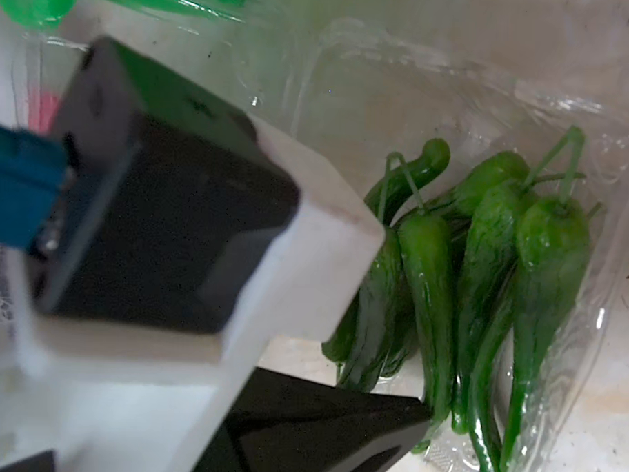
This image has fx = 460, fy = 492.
Depth check: which is nearer the camera, point column 395, row 66 or point column 290, row 274?
=> Point column 290, row 274
I want to know how far point column 421, row 380 is from the camera.
=> Approximately 21 cm
Point column 89, row 323 and point column 530, row 298: which is further from the camera?
=> Point column 530, row 298
Which sits closer to the camera, point column 54, row 274 or point column 501, row 250, in this frame?
=> Point column 54, row 274
Estimate the distance that separates point column 501, row 250 and point column 89, row 323.
=> Approximately 11 cm
How far from point column 54, row 274 is point column 290, row 274?
=> Approximately 3 cm
